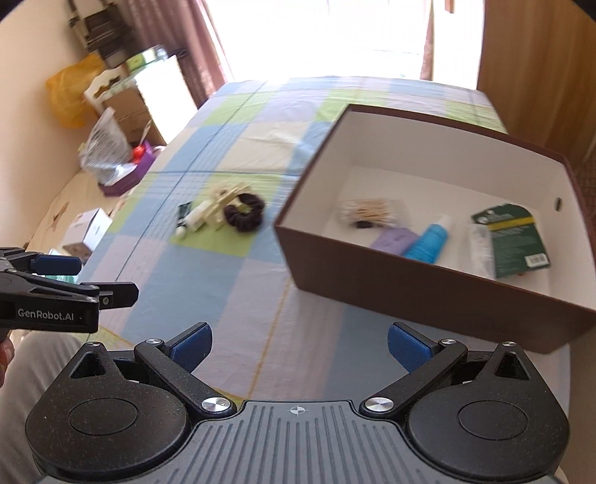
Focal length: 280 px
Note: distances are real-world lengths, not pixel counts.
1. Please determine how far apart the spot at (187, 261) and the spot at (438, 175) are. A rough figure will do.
0.40 meters.
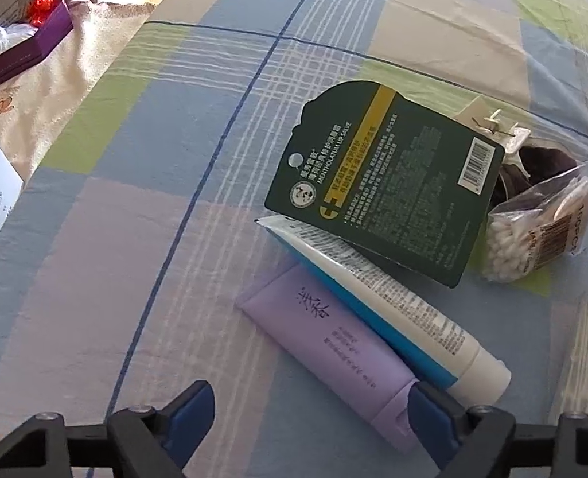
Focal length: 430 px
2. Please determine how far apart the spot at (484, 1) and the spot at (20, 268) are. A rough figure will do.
0.50 meters.
